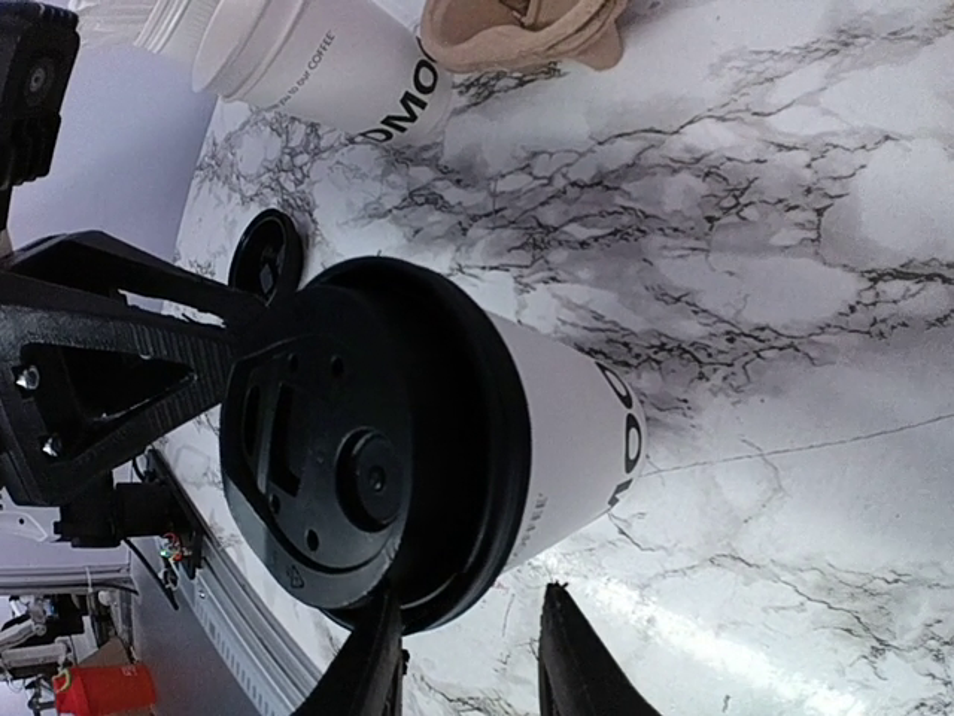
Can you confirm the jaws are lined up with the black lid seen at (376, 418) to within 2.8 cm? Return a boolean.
False

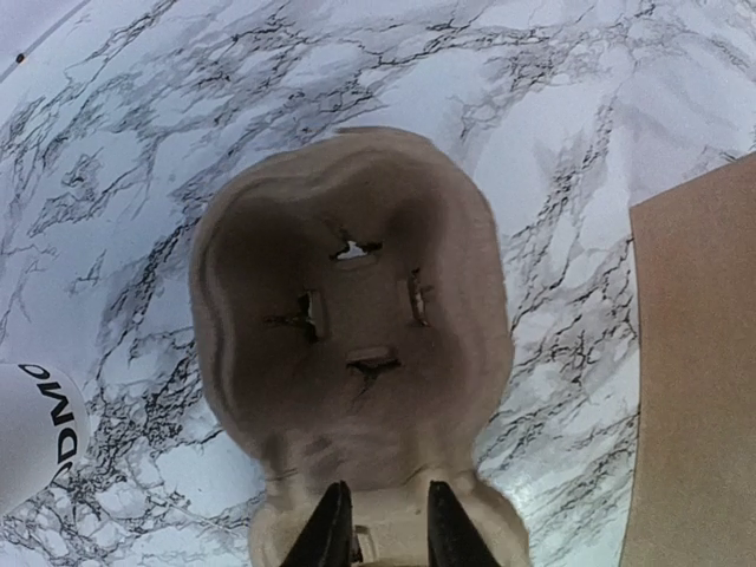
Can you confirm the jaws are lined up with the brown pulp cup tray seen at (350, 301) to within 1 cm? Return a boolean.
False

